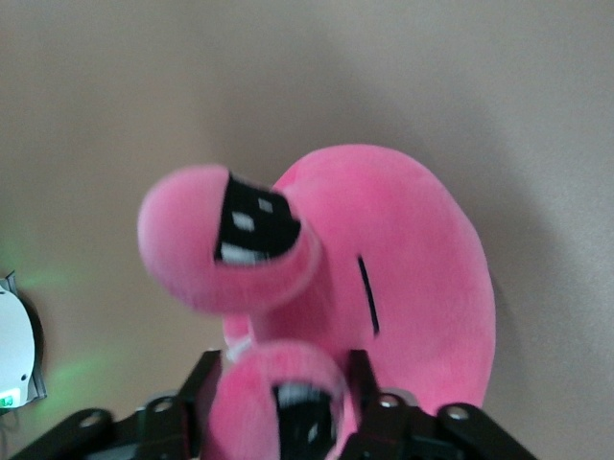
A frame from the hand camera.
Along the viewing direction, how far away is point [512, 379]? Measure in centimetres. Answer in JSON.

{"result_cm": 24.0}

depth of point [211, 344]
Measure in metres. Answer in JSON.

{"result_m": 0.360}

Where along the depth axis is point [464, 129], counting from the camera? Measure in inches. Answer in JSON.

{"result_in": 9.9}

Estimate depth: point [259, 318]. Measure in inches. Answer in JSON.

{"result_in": 6.7}

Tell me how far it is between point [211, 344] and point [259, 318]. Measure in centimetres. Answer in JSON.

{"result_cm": 21.6}

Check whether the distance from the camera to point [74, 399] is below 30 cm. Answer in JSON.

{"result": false}

